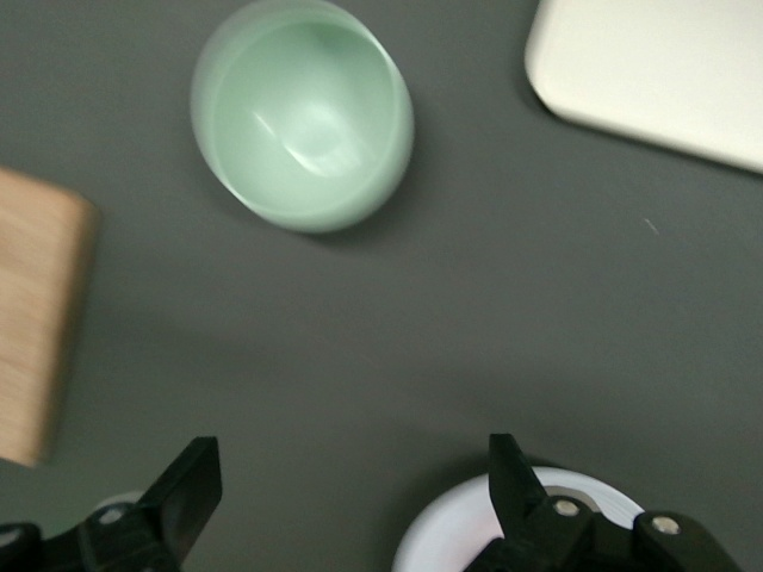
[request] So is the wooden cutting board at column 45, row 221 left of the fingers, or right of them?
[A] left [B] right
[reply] [A]
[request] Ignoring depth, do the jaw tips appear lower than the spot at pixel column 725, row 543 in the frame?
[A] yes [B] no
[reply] [B]
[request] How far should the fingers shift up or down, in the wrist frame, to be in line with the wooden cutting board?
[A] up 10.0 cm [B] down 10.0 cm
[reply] [A]
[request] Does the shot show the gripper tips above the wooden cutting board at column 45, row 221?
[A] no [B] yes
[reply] [A]
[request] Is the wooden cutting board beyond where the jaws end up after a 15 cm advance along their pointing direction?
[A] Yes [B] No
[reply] [A]
